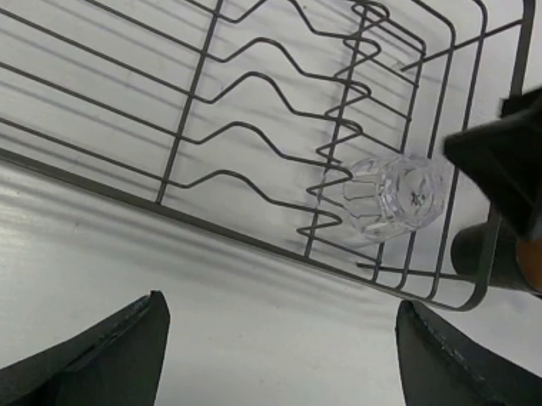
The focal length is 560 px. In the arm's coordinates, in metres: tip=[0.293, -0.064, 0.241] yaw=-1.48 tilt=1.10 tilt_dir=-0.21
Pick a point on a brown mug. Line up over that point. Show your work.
Brown mug: pixel (521, 263)
Spot straight below the gripper: (111, 314)
Gap right in the image: about 0.292 m
Gap up in the image: about 0.043 m
Image right, in the arm's axes = (cos(yaw), sin(yaw)) = (cos(-1.48), sin(-1.48)) = (0.091, -0.996)
Image up, in the arm's axes = (-sin(yaw), cos(yaw)) = (0.996, 0.091)
Move = gap right * image right + gap up * image up = 0.292 * (0.091, -0.996) + 0.043 * (0.996, 0.091) = (0.069, -0.287) m
Goal = tip + move = (0.293, -0.064) + (0.069, -0.287) = (0.362, -0.351) m
Distance to move = sqrt(0.069^2 + (-0.287)^2) = 0.295 m
Lined up already (within 0.02 m)? 0.295 >= 0.02, so no
